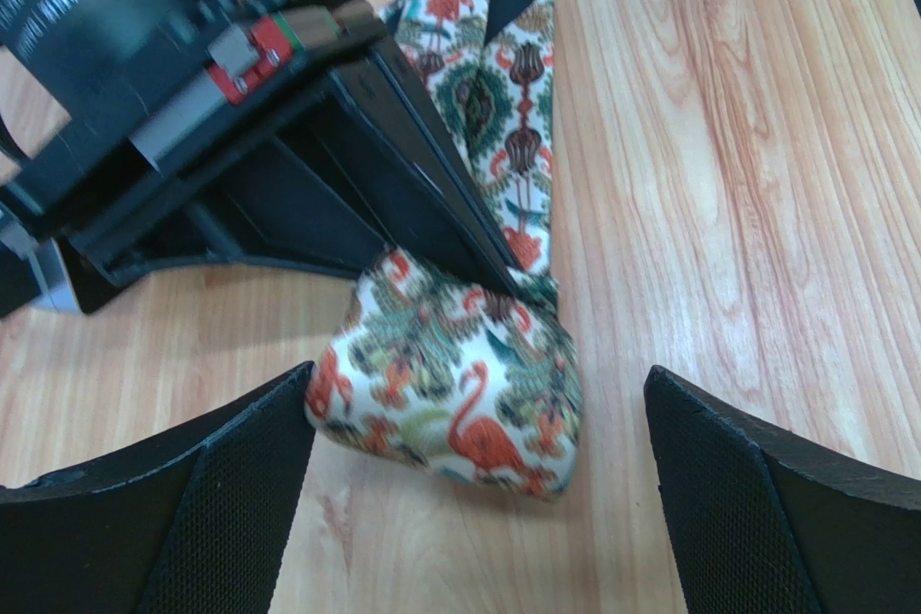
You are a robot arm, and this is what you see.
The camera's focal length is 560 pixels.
Tell me the distance from the viewpoint to the roll seen at (450, 384). (in m)
Close to 0.127 metres.
I need to line up with the roll seen at (450, 384). How far sideways (m)?
Roughly 0.007 metres left.
